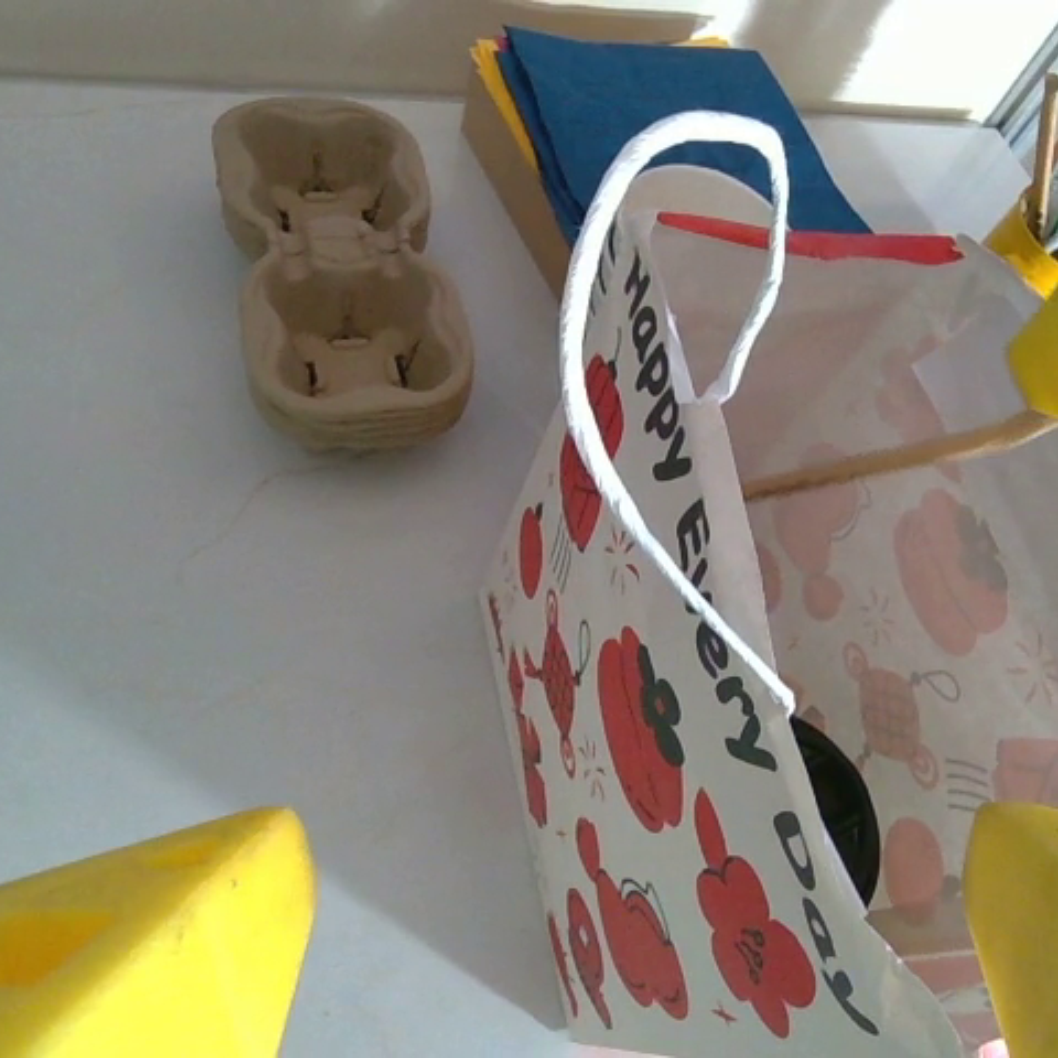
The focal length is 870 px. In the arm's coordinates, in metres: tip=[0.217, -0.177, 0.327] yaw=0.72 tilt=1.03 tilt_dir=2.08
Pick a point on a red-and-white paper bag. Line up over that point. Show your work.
Red-and-white paper bag: at (666, 728)
Going straight down, the gripper lands at: (391, 1000)
Offset right in the picture ≈ 0.046 m
Offset up in the picture ≈ 0.053 m
Picture right, in the arm's axes = (cos(yaw), sin(yaw)) = (cos(0.72), sin(0.72)) = (0.752, 0.659)
Picture up, in the arm's axes = (-sin(yaw), cos(yaw)) = (-0.659, 0.752)
Move = offset right × picture right + offset up × picture up = 0.046 × (0.752, 0.659) + 0.053 × (-0.659, 0.752) = (0.000, 0.070) m
Goal = tip + move = (0.217, -0.177) + (0.000, 0.070) = (0.217, -0.107) m
Distance to move = √(0.000² + 0.070²) = 0.070 m
Already lined up (within 0.02 m)? 0.070 ≥ 0.02, so no
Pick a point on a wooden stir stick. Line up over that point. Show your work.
Wooden stir stick: at (887, 457)
Going straight down, the gripper lands at: (391, 1000)
Offset right in the picture ≈ 0.136 m
Offset up in the picture ≈ 0.163 m
Picture right, in the arm's axes = (cos(yaw), sin(yaw)) = (cos(0.72), sin(0.72)) = (0.752, 0.659)
Picture up, in the arm's axes = (-sin(yaw), cos(yaw)) = (-0.659, 0.752)
Move = offset right × picture right + offset up × picture up = 0.136 × (0.752, 0.659) + 0.163 × (-0.659, 0.752) = (-0.005, 0.212) m
Goal = tip + move = (0.217, -0.177) + (-0.005, 0.212) = (0.212, 0.035) m
Distance to move = √((-0.005)² + 0.212²) = 0.212 m
Already lined up (within 0.02 m)? 0.212 ≥ 0.02, so no
